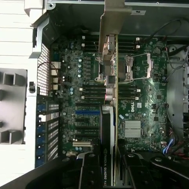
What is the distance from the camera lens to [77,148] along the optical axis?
1.318 ft

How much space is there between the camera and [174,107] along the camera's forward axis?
42.4 cm

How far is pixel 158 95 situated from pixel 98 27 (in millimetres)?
236

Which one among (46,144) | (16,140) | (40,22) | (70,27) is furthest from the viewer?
(16,140)

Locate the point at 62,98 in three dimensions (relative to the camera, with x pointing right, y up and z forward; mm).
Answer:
(-85, -11, 414)

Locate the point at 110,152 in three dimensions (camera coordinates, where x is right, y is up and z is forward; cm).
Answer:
(1.4, -5.3, 14.0)

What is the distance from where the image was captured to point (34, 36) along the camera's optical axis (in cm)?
28.7

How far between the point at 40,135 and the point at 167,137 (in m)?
0.320

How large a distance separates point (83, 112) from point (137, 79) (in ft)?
0.558

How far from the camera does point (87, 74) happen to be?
414 millimetres

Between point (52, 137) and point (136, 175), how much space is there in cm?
29.0

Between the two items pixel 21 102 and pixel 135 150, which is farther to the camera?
pixel 21 102

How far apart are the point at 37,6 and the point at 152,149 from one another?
1.358 feet

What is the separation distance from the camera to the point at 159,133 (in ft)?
1.334

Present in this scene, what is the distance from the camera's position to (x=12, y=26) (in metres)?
0.448

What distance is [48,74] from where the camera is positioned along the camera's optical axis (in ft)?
1.236

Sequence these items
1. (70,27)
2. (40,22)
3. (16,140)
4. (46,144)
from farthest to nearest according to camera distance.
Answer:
(16,140), (70,27), (46,144), (40,22)

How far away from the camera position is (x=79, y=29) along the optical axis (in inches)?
15.56

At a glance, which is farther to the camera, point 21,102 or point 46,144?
point 21,102

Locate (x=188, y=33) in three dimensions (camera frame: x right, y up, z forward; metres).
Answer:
(0.240, 0.157, 0.385)

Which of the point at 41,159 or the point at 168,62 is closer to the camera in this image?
the point at 41,159

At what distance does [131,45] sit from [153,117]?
203mm

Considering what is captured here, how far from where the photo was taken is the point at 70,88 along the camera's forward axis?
411mm
